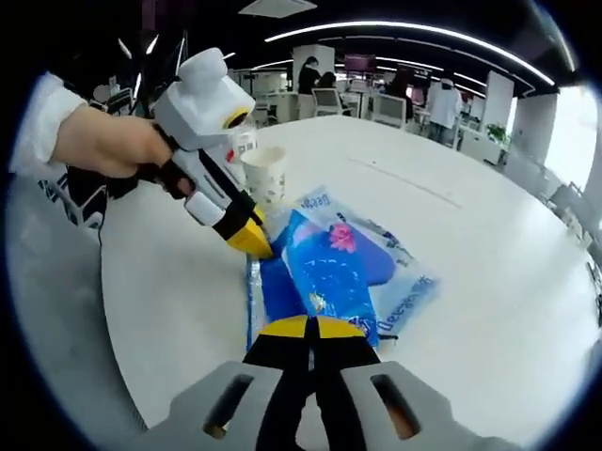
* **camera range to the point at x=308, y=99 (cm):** 285
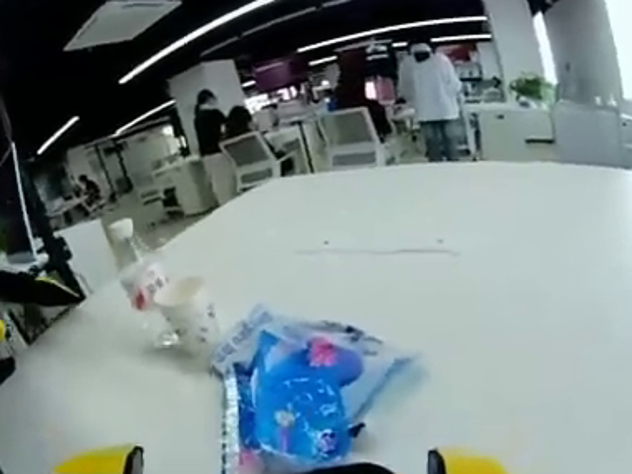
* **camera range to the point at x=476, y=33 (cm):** 468
